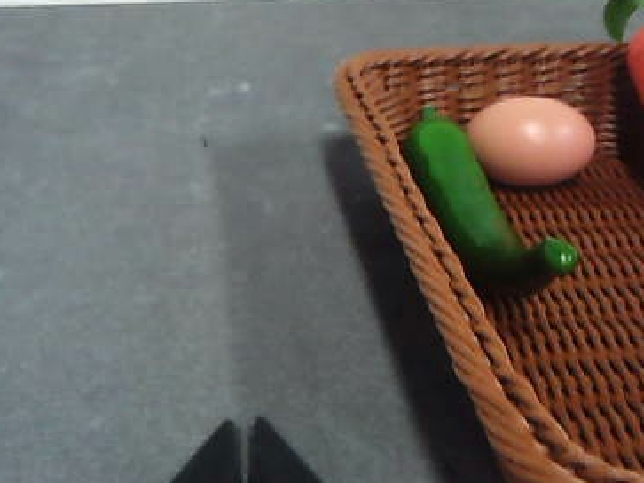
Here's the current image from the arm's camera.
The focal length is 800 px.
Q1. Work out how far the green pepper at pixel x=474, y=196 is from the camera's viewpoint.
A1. 14 inches

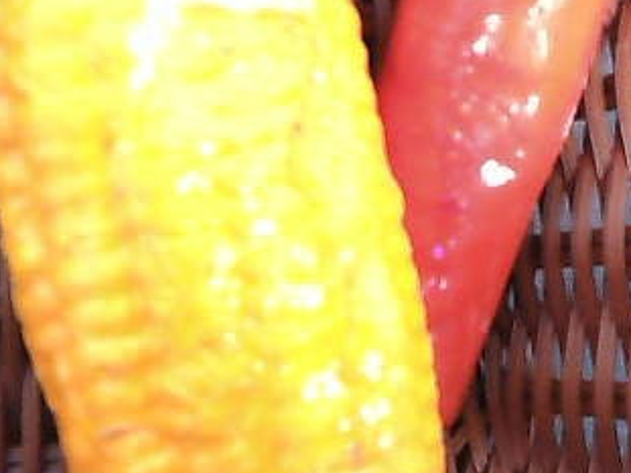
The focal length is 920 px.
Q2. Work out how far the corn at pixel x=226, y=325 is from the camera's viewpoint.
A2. 3 inches

